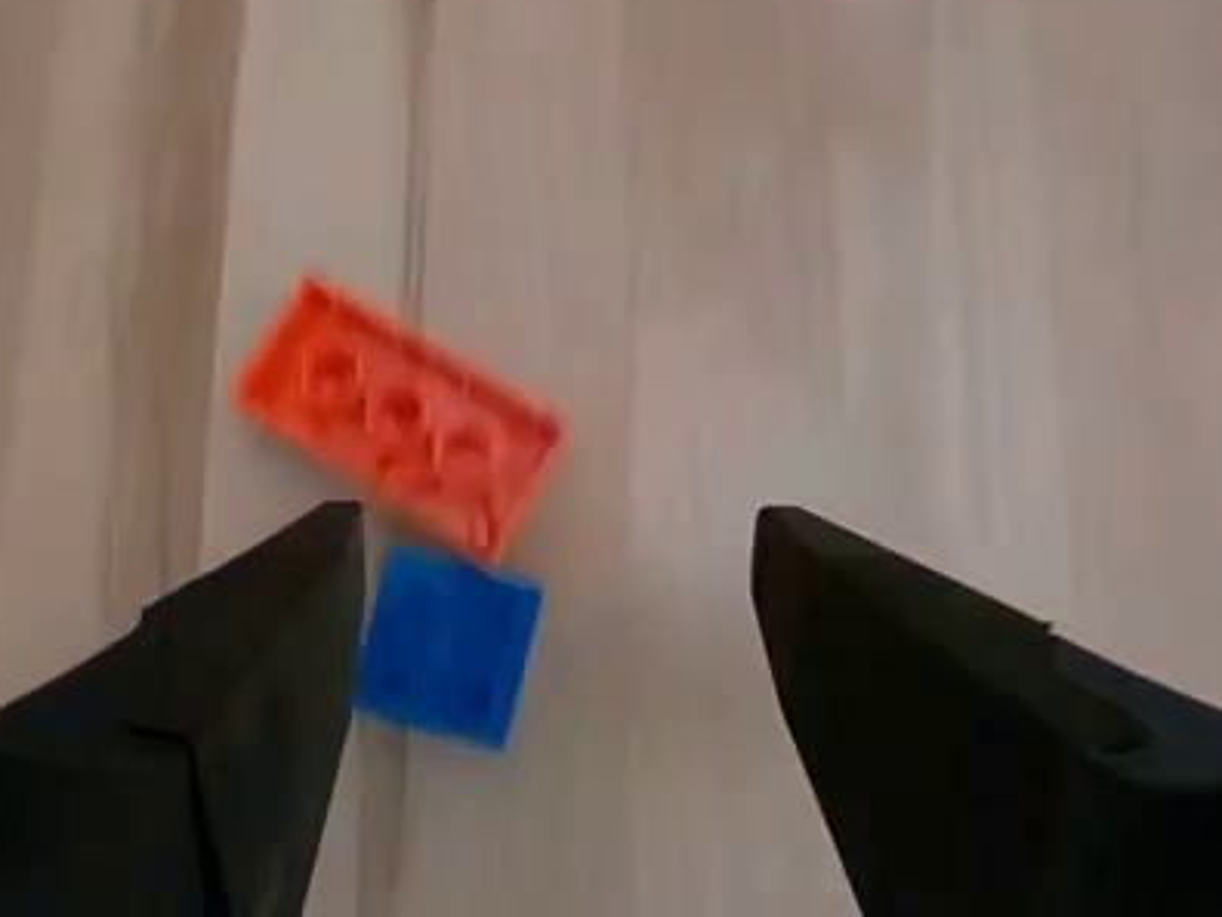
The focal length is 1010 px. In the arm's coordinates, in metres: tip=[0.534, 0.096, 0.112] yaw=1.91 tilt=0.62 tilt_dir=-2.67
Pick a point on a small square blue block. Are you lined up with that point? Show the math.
Small square blue block: pixel (452, 634)
Where the gripper would land if it went straight down: (583, 582)
Error right in the image ≈ -0.026 m
Error up in the image ≈ -0.010 m
Image right, in the arm's axes = (cos(yaw), sin(yaw)) = (cos(1.91), sin(1.91)) = (-0.333, 0.943)
Image up, in the arm's axes = (-sin(yaw), cos(yaw)) = (-0.943, -0.333)
Move = error right × image right + error up × image up = -0.026 × (-0.333, 0.943) + (-0.010) × (-0.943, -0.333) = (0.018, -0.021) m
Target = tip + move = (0.534, 0.096) + (0.018, -0.021) = (0.552, 0.075) m
Distance to move = √(0.018² + (-0.021)²) = 0.028 m
Lined up (within 0.02 m)? 0.028 ≥ 0.02, so no
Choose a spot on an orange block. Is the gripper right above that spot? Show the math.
Orange block: pixel (362, 393)
Where the gripper would land if it went straight down: (583, 582)
Error right in the image ≈ -0.044 m
Error up in the image ≈ 0.037 m
Image right, in the arm's axes = (cos(yaw), sin(yaw)) = (cos(1.91), sin(1.91)) = (-0.333, 0.943)
Image up, in the arm's axes = (-sin(yaw), cos(yaw)) = (-0.943, -0.333)
Move = error right × image right + error up × image up = -0.044 × (-0.333, 0.943) + 0.037 × (-0.943, -0.333) = (-0.020, -0.054) m
Target = tip + move = (0.534, 0.096) + (-0.020, -0.054) = (0.514, 0.042) m
Distance to move = √((-0.020)² + (-0.054)²) = 0.058 m
Lined up (within 0.02 m)? 0.058 ≥ 0.02, so no
